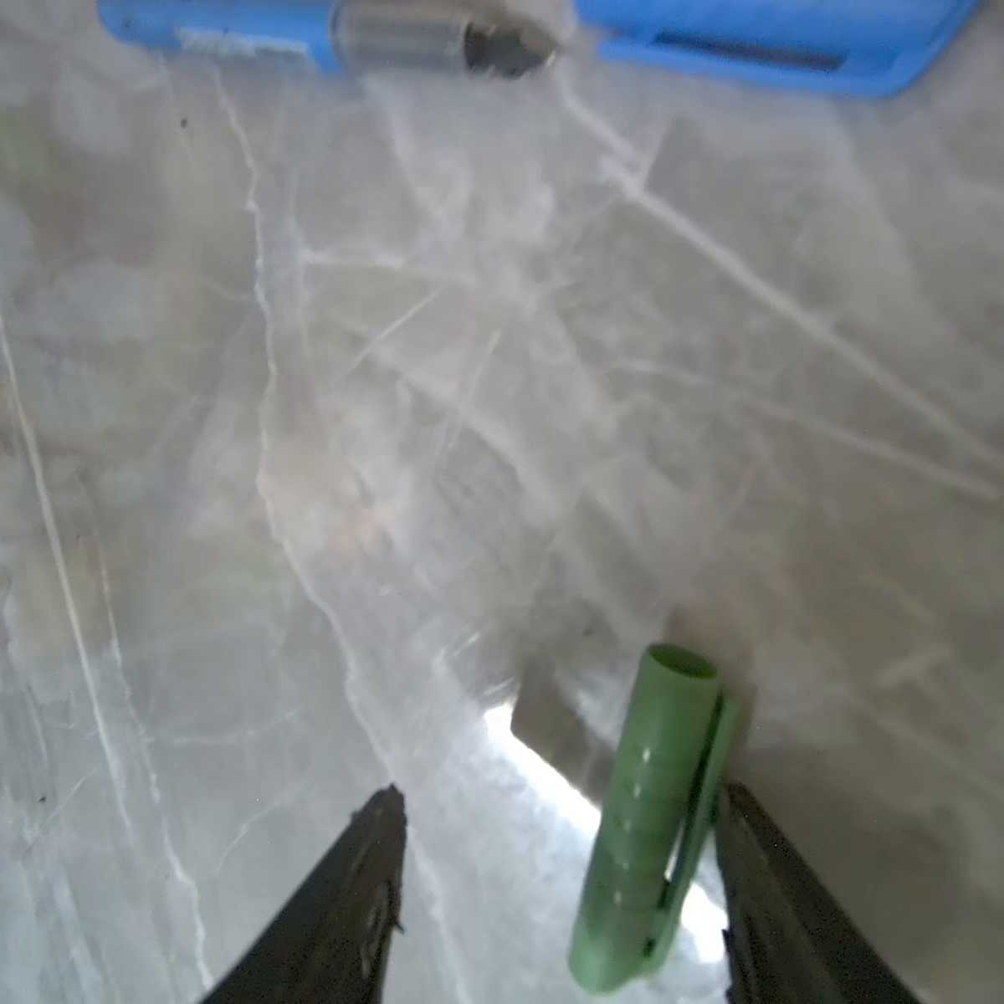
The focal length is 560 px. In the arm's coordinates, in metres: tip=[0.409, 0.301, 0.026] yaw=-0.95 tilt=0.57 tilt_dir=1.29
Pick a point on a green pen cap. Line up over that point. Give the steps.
Green pen cap: at (681, 719)
Where the gripper would land: (582, 781)
Offset right in the picture ≈ 0.020 m
Offset up in the picture ≈ 0.018 m
Picture right, in the arm's axes = (cos(yaw), sin(yaw)) = (cos(-0.95), sin(-0.95)) = (0.582, -0.813)
Picture up, in the arm's axes = (-sin(yaw), cos(yaw)) = (0.813, 0.582)
Move = offset right × picture right + offset up × picture up = 0.020 × (0.582, -0.813) + 0.018 × (0.813, 0.582) = (0.026, -0.006) m
New position = tip + move = (0.409, 0.301) + (0.026, -0.006) = (0.435, 0.295) m
Distance to move = √(0.026² + (-0.006)²) = 0.027 m
Lined up already (within 0.02 m)? 0.027 ≥ 0.02, so no
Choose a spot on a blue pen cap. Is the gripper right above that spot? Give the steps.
Blue pen cap: at (832, 47)
Where the gripper would land: (582, 781)
Offset right in the picture ≈ 0.041 m
Offset up in the picture ≈ 0.111 m
Picture right, in the arm's axes = (cos(yaw), sin(yaw)) = (cos(-0.95), sin(-0.95)) = (0.582, -0.813)
Picture up, in the arm's axes = (-sin(yaw), cos(yaw)) = (0.813, 0.582)
Move = offset right × picture right + offset up × picture up = 0.041 × (0.582, -0.813) + 0.111 × (0.813, 0.582) = (0.114, 0.031) m
New position = tip + move = (0.409, 0.301) + (0.114, 0.031) = (0.523, 0.332) m
Distance to move = √(0.114² + 0.031²) = 0.118 m
Lined up (within 0.02 m)? 0.118 ≥ 0.02, so no
